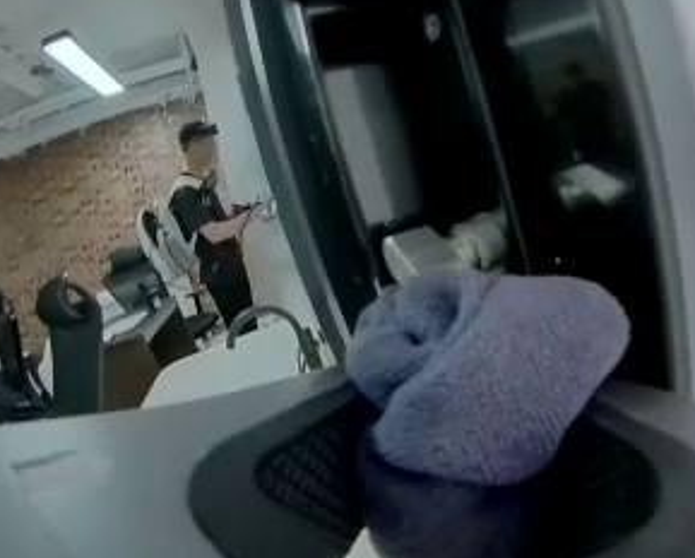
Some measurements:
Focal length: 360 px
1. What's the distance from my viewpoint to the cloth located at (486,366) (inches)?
2.8 inches.
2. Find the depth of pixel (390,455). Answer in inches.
3.3 inches.
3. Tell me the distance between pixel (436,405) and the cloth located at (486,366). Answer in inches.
0.5 inches.
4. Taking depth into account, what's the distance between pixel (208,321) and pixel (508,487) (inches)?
120.8 inches.
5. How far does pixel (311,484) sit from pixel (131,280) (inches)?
124.4 inches.
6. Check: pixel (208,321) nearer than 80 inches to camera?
Nope.
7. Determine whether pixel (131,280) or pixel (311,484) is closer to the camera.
Pixel (311,484).
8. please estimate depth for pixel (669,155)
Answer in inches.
1.9 inches.
